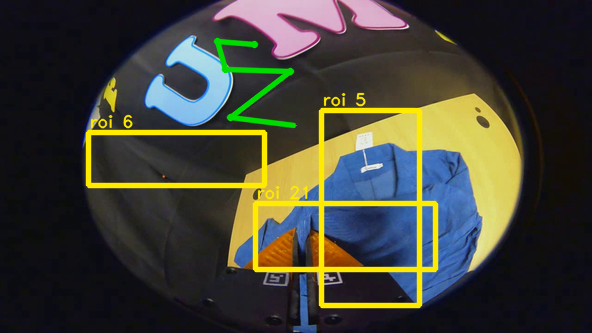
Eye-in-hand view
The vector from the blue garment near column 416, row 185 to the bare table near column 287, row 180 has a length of 16 inches.
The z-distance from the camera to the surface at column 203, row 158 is 22 inches.
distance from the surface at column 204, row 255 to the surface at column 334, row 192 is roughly 43 inches
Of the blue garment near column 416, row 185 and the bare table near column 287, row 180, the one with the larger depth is the bare table.
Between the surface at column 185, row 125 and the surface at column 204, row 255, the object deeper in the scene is the surface at column 204, row 255.
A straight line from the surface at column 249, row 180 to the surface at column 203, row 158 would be 10 inches long.
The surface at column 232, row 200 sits 30 inches from the camera.
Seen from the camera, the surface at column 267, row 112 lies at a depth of 15 inches.
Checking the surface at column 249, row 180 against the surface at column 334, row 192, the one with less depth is the surface at column 334, row 192.
